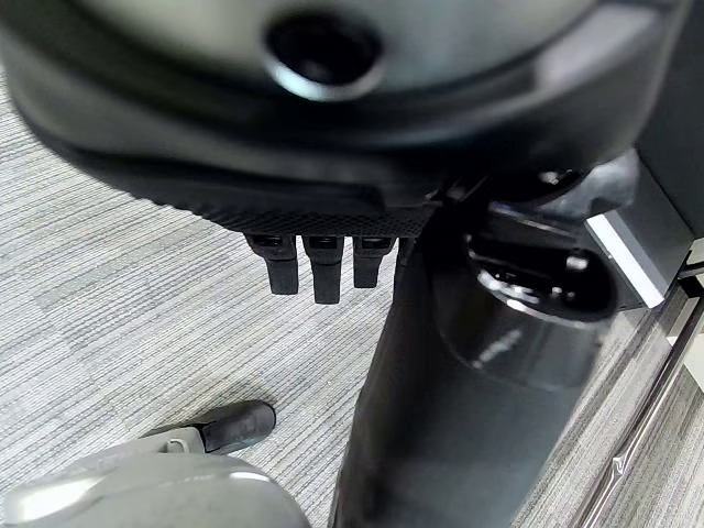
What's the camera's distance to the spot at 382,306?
That's 723 millimeters.
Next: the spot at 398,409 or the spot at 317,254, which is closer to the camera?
It looks like the spot at 398,409 is nearer.
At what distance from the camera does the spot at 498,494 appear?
75 millimeters.
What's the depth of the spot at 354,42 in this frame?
Approximately 43 millimeters.
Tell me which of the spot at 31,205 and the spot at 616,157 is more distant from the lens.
That's the spot at 31,205.
